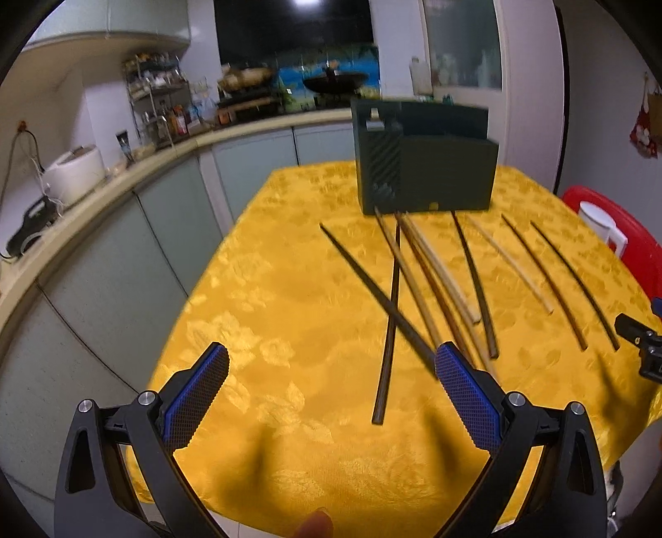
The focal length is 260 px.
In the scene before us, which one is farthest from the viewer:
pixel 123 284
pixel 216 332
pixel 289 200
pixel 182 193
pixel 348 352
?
pixel 182 193

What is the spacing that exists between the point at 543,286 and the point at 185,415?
0.32 m

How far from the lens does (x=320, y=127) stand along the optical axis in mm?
883

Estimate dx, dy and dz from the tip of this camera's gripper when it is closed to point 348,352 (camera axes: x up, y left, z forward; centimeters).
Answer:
(-2.5, -1.5, 6.0)

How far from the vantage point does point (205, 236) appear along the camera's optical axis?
1043mm

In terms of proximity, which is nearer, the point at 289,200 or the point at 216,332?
the point at 216,332

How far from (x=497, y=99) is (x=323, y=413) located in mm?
1021

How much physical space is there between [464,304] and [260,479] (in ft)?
0.70

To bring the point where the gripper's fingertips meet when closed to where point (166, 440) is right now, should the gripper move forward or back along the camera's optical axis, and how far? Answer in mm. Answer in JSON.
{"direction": "back", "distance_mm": 78}

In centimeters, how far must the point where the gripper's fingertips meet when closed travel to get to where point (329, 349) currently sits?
6.8

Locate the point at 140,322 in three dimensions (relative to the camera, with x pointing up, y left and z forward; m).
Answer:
(-0.139, 0.557, 0.586)

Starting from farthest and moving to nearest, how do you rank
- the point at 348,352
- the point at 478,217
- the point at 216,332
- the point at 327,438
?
the point at 478,217 → the point at 216,332 → the point at 348,352 → the point at 327,438

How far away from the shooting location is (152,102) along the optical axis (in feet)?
2.54

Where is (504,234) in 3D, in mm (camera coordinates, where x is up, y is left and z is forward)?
(55, -241, 289)

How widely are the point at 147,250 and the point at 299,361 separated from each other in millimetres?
724

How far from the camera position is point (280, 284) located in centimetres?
26.0

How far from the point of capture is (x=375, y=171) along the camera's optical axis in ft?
1.01

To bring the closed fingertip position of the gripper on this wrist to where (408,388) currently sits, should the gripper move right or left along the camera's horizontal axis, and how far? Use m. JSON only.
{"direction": "right", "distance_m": 0.055}

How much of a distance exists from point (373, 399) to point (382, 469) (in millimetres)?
51

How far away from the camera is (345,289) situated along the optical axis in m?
0.24

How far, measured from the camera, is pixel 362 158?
298 millimetres

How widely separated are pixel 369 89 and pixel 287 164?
77.3cm

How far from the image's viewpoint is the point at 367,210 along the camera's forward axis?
0.35 m

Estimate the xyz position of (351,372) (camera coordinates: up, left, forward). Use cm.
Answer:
(-7.1, -1.5, 17.7)

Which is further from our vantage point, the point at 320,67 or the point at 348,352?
the point at 320,67

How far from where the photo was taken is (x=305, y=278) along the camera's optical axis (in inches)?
10.38

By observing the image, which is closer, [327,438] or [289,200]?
[327,438]
